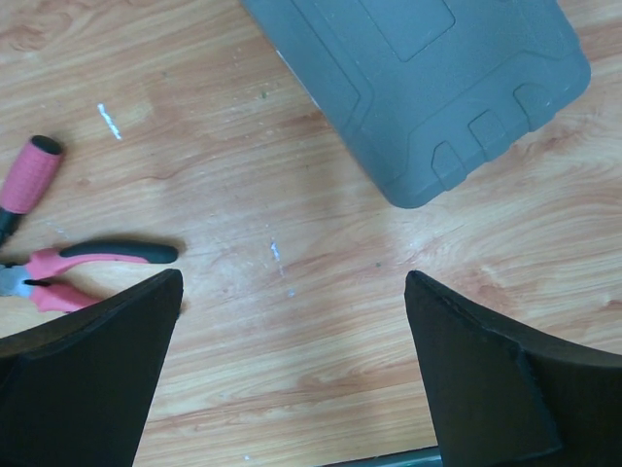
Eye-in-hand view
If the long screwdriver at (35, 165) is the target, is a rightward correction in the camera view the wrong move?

yes

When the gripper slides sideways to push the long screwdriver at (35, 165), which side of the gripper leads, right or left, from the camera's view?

left

